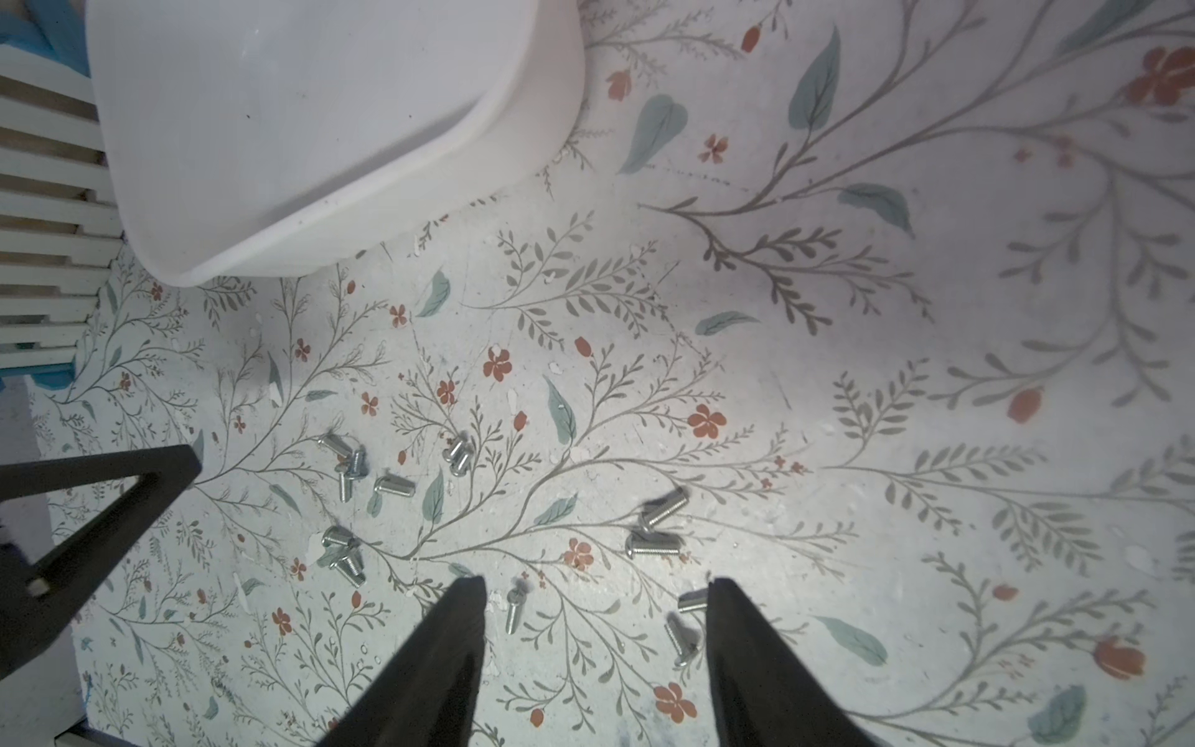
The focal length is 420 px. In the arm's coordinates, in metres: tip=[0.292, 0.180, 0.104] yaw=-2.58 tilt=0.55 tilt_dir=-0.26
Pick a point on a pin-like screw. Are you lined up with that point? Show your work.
Pin-like screw: at (661, 543)
Spot straight below the gripper: (679, 474)
Offset right in the image ≈ -0.007 m
Offset up in the image ≈ -0.028 m
Image right, in the arm's axes = (cos(yaw), sin(yaw)) = (cos(-2.58), sin(-2.58)) = (-0.846, -0.533)
Image up, in the arm's axes = (-sin(yaw), cos(yaw)) = (0.533, -0.846)
Move = offset right * image right + offset up * image up = -0.007 * (-0.846, -0.533) + (-0.028) * (0.533, -0.846) = (-0.009, 0.027) m
New position = tip + move = (0.292, 0.180) + (-0.009, 0.027) = (0.283, 0.207) m
Distance to move = sqrt((-0.009)^2 + 0.027^2) = 0.028 m
Lined up (within 0.02 m)? 0.028 >= 0.02, so no
